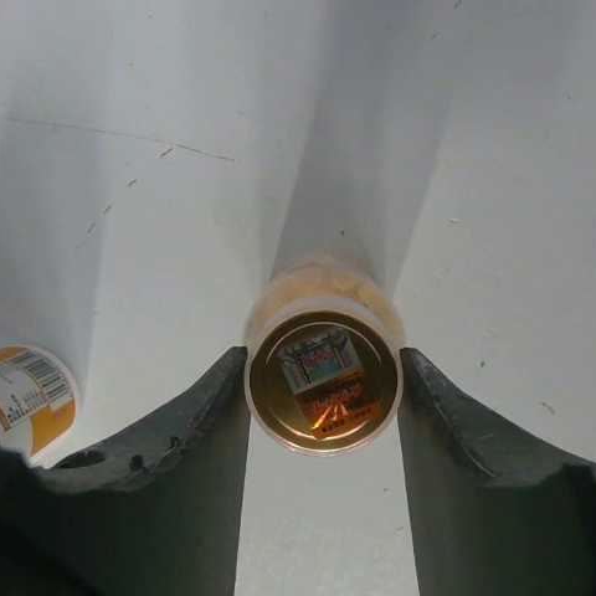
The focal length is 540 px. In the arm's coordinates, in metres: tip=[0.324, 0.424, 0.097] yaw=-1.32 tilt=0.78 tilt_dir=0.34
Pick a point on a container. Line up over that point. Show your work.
Container: pixel (325, 329)
Where the gripper would land: (326, 361)
Error right in the image ≈ 0.001 m
Error up in the image ≈ 0.010 m
Image right, in the arm's axes = (cos(yaw), sin(yaw)) = (cos(-1.32), sin(-1.32)) = (0.248, -0.969)
Image up, in the arm's axes = (-sin(yaw), cos(yaw)) = (0.969, 0.248)
Move = error right × image right + error up × image up = 0.001 × (0.248, -0.969) + 0.010 × (0.969, 0.248) = (0.010, 0.002) m
Goal = tip + move = (0.324, 0.424) + (0.010, 0.002) = (0.334, 0.426) m
Length of the move = √(0.010² + 0.002²) = 0.010 m
Lined up already (within 0.02 m)? 0.010 < 0.02, so yes
